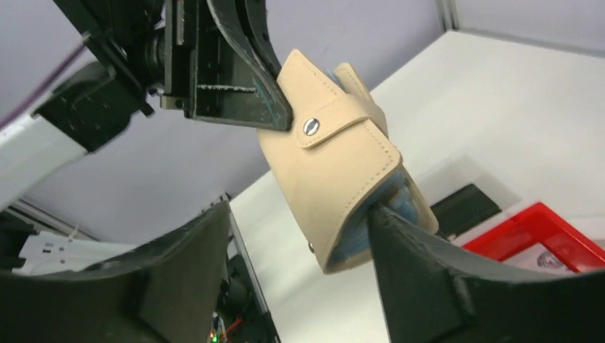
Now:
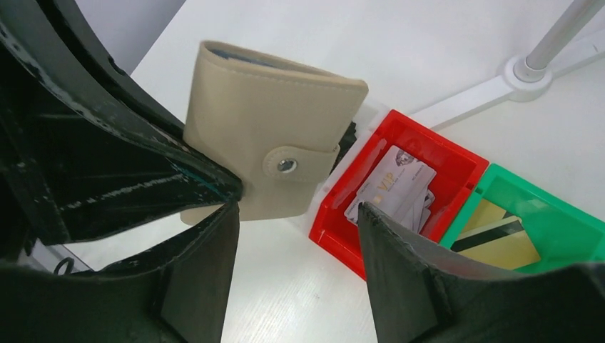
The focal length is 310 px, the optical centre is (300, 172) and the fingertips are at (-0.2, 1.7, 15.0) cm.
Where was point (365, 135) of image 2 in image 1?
[500, 218]
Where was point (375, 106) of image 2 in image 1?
[519, 192]
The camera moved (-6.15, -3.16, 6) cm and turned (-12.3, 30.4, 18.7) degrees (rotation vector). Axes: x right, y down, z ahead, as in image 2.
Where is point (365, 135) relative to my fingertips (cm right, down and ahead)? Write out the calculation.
In image 1: (500, 218)
Lens distortion: small
Corrected for the turn = (500, 218) rotated by (12.3, -30.4, -18.7) degrees = (309, 117)
Shift in x = 309 - 365 = -56 px
Pixels from centre = 309 - 300 = 9 px
Depth = (focal length * move right - pixels from centre * move ahead) / shift = (310 * (-6.15) - 9 * 6) / (-56) = (-1906.5 - 54) / (-56) = -1960.5 / (-56) = 35.0 cm
Right of the camera = (x - centre x) * depth / focal length = (365 - 300) * 35.0 / 310 = 7.3 cm
Down from the camera = (y - centre y) * depth / focal length = (135 - 172) * 35.0 / 310 = -4.2 cm
Offset = (right, down, depth) - fingertips = (7.3, -4.2, 35.0) - (-0.2, 1.7, 15.0) = (7.5, -5.9, 20.0) cm
Is that point where the fingertips would close? no
